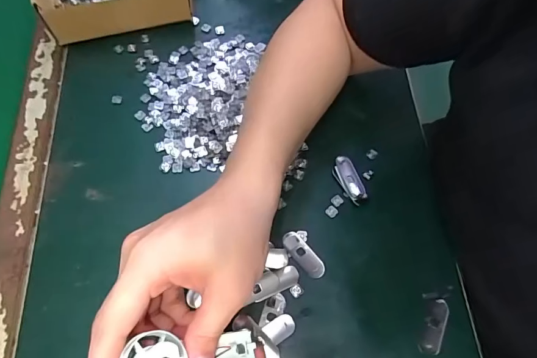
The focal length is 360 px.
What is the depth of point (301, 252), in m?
0.34
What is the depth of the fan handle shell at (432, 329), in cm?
31.7
